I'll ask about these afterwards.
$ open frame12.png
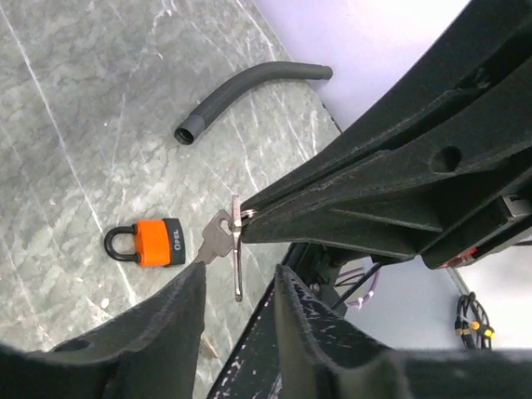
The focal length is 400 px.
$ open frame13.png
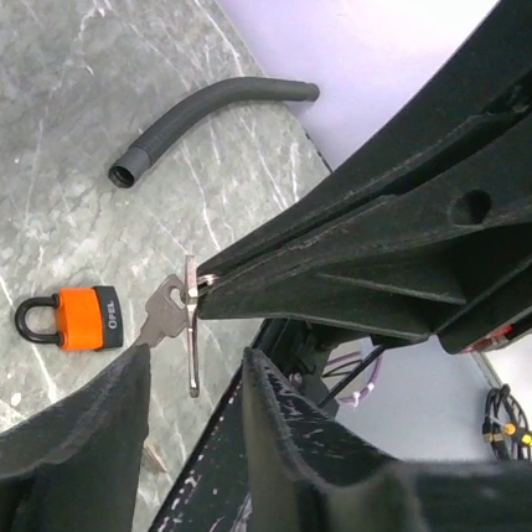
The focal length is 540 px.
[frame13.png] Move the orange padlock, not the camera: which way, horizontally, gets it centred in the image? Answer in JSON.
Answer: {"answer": "right"}
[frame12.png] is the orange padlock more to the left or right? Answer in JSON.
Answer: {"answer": "left"}
